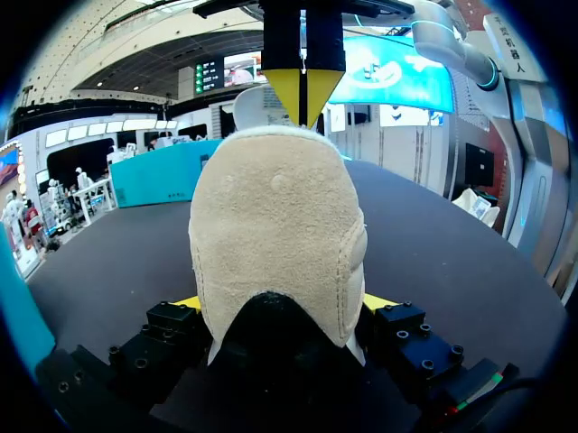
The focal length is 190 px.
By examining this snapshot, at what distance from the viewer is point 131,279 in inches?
6.25

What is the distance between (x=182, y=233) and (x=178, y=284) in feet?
0.407

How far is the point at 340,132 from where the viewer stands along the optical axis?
546.5cm

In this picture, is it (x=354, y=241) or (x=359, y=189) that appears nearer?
(x=354, y=241)

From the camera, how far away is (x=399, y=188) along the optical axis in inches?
17.69

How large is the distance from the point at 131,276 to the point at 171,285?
0.068 m

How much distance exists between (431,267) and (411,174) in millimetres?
4186

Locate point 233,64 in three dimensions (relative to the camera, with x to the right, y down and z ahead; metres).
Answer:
(-1.901, -5.560, 4.882)

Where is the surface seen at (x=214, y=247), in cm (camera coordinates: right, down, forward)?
(-2.5, 0.9, 6.2)

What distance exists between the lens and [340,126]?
5.409 meters

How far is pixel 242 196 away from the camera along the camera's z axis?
2.40 inches

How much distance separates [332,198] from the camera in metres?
0.062

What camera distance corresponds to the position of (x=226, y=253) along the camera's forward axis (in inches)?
2.41

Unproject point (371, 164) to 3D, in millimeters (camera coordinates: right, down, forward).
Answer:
(409, -274, 834)

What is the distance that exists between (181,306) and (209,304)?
0.025 metres

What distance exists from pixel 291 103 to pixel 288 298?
0.317 feet

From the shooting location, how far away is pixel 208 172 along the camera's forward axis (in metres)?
0.063

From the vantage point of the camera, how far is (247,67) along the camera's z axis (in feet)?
16.302

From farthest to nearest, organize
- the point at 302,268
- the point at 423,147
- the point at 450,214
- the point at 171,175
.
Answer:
the point at 423,147
the point at 171,175
the point at 450,214
the point at 302,268

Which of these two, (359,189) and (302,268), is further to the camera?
(359,189)

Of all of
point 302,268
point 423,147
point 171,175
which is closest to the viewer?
point 302,268

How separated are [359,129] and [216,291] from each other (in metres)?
6.147

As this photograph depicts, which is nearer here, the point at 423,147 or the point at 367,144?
the point at 423,147
